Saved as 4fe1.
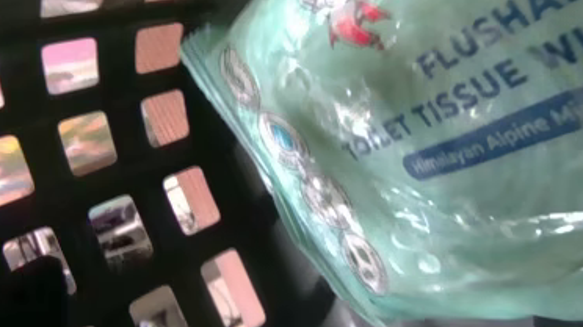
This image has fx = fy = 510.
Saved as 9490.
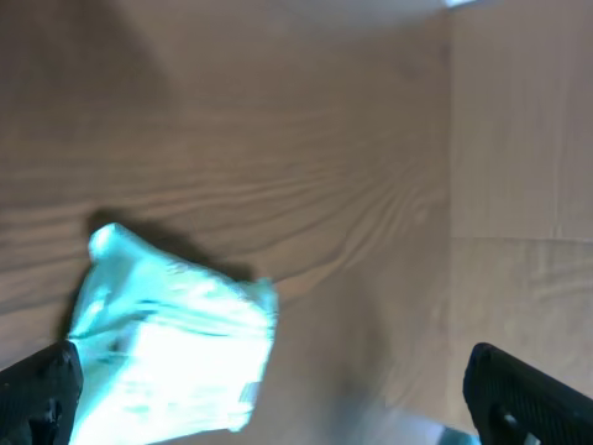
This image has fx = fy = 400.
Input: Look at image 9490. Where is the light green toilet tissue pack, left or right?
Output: Left.
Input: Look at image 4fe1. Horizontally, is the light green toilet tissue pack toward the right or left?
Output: Right.
